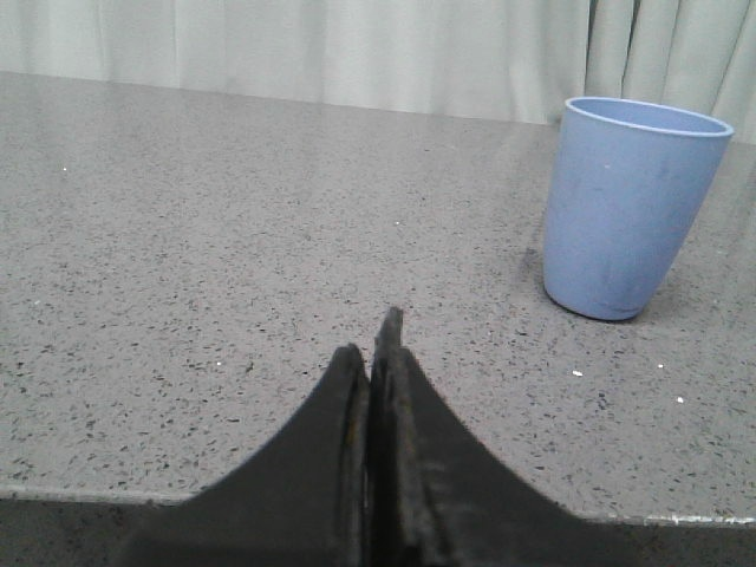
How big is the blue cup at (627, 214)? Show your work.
Real size ≈ 12.1 cm
Endpoints: (604, 319), (652, 104)
Apparent size = sqrt((652 - 604)^2 + (319 - 104)^2) = 220 px
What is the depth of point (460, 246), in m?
0.386
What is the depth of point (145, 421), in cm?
21.2
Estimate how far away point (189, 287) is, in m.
0.301
